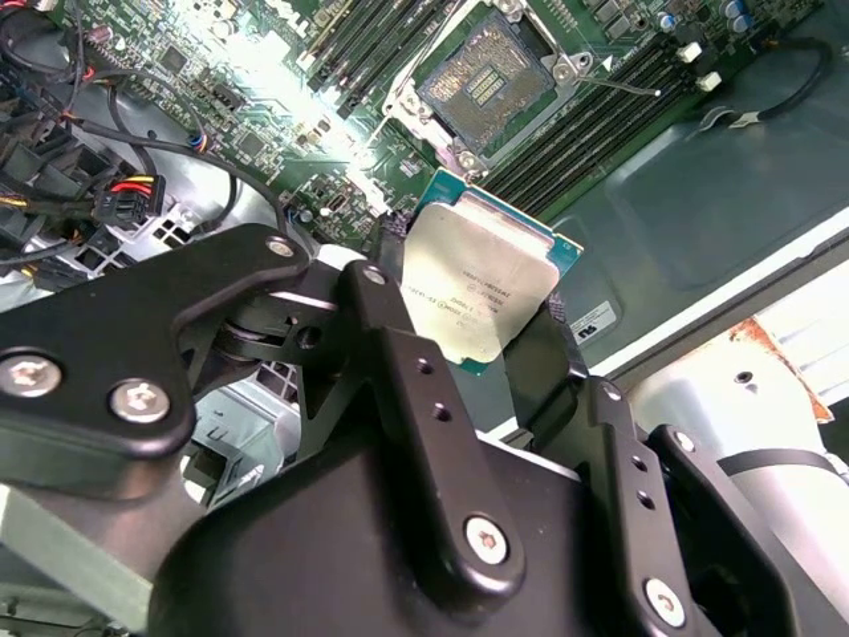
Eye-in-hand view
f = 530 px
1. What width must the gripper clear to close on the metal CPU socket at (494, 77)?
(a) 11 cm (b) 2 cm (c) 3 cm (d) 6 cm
d
